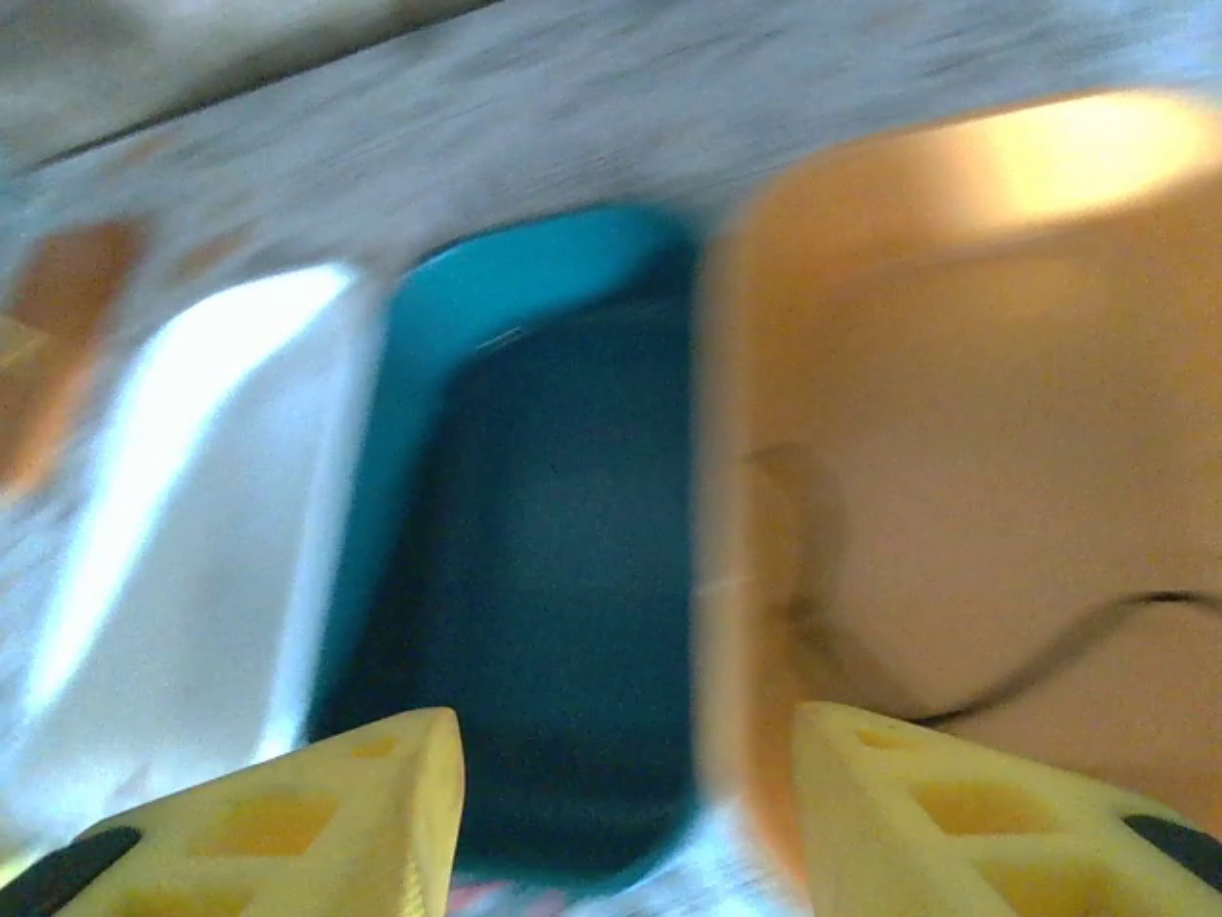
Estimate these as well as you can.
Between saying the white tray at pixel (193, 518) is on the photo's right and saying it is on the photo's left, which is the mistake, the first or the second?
the first

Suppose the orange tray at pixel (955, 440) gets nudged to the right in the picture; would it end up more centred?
no

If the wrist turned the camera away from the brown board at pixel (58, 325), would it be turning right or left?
right

